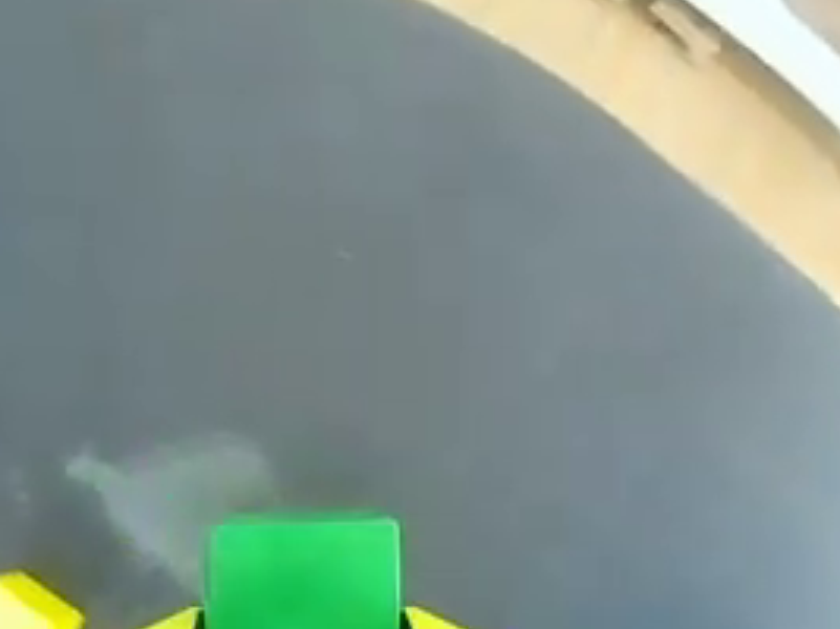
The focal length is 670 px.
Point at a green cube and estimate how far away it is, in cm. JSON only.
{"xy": [303, 592], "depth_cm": 9.2}
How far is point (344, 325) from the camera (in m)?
0.25
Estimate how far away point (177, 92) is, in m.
0.27
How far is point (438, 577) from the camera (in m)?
0.23
